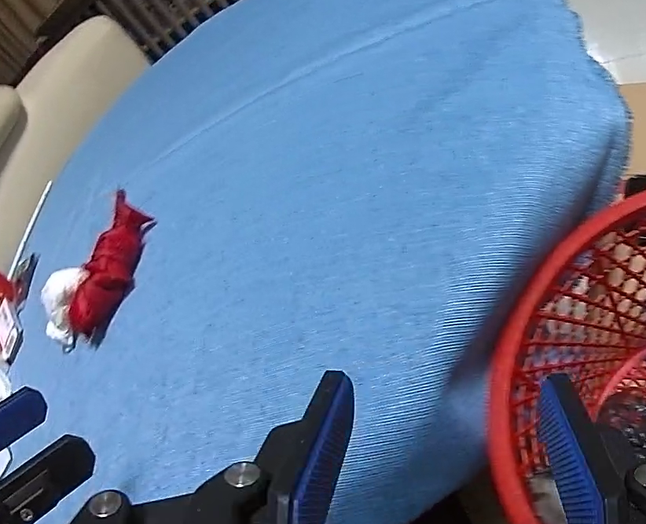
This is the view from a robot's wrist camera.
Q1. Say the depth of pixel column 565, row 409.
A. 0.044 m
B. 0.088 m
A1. B.

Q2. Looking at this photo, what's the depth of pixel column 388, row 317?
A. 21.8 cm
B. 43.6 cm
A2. A.

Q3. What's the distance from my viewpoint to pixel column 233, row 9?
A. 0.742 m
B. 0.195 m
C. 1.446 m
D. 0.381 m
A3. A.

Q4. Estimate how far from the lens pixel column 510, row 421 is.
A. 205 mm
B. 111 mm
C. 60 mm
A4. A.

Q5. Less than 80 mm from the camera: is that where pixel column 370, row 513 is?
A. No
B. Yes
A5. A.

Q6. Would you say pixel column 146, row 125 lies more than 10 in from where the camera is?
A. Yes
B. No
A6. A.

